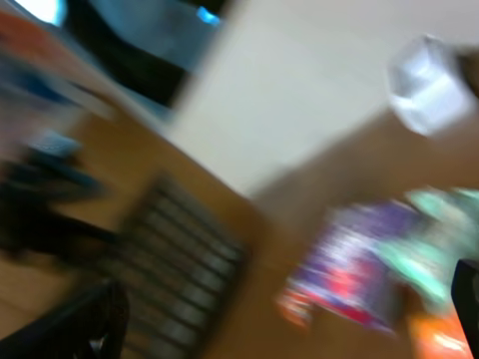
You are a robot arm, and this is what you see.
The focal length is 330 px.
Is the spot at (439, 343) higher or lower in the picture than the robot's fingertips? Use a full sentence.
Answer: The spot at (439, 343) is lower in the picture.
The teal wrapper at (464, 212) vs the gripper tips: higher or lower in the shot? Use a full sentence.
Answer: The teal wrapper at (464, 212) is higher in the shot.
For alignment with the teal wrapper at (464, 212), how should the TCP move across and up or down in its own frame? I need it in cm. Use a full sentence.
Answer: The in-plane displacement from the gripper axis to the teal wrapper at (464, 212) amounts to 16.0 cm right and 7.3 cm down.
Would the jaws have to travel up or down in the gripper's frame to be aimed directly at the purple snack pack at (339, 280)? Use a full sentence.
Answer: In gripper coordinates, the vertical direction toward the purple snack pack at (339, 280) is down.
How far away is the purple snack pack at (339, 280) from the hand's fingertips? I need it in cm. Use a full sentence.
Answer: The distance from the fingertips to the purple snack pack at (339, 280) is 25.5 cm.
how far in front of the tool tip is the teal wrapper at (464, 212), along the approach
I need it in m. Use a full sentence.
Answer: The gripper's remaining advance to be level with the teal wrapper at (464, 212) is 0.173 m.
